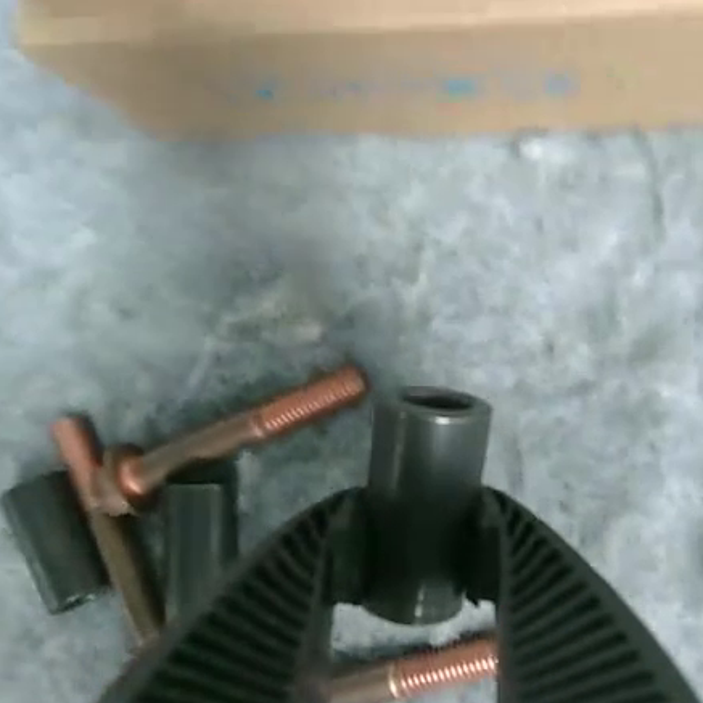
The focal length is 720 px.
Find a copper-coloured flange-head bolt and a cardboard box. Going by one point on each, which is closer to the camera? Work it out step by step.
Copper-coloured flange-head bolt: at (131, 473), depth ≈ 18.5 cm
Cardboard box: at (195, 60), depth ≈ 15.3 cm
Depths: 15.3 < 18.5
Answer: cardboard box
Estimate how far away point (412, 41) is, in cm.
14.0
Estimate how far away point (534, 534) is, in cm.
11.2
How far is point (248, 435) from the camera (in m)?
0.183
